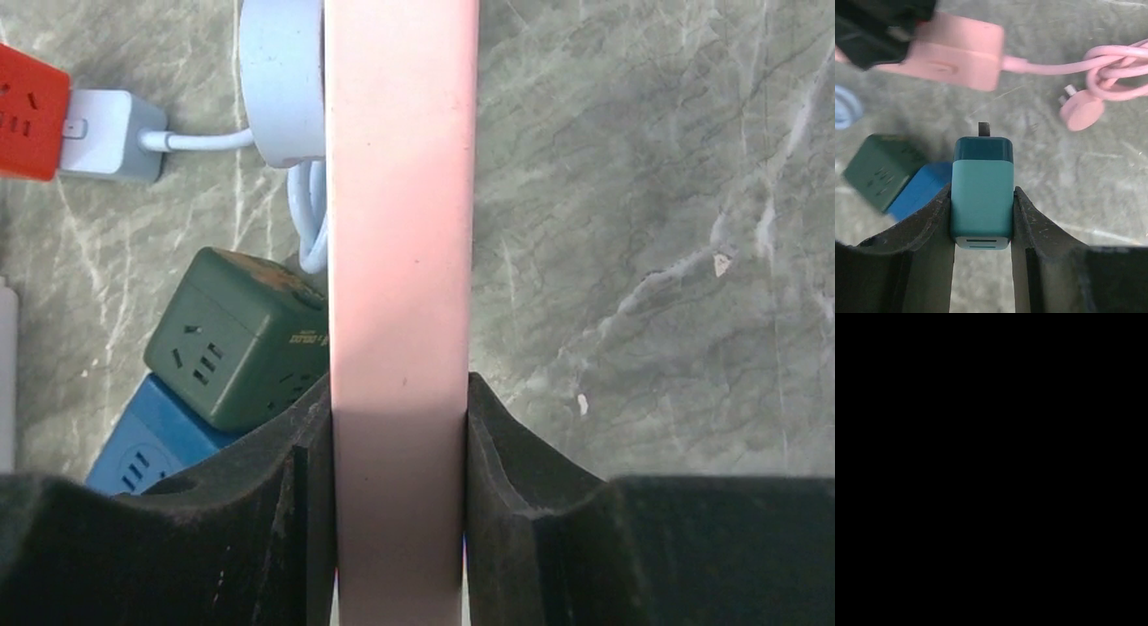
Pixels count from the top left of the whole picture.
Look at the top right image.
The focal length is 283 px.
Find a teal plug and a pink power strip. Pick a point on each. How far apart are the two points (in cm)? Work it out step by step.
Teal plug: pixel (981, 173), depth ~ 11.9 cm
Pink power strip: pixel (950, 55), depth ~ 17.6 cm
Offset across the image ~ 7.5 cm
Depth offset = 17.6 - 11.9 = 5.7 cm
Straight-line distance = sqrt(offset across the image**2 + depth offset**2) = sqrt(7.5**2 + 5.7**2) = 9.4 cm
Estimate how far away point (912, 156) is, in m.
0.275
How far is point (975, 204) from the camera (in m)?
0.114
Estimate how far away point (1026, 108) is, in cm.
28.1
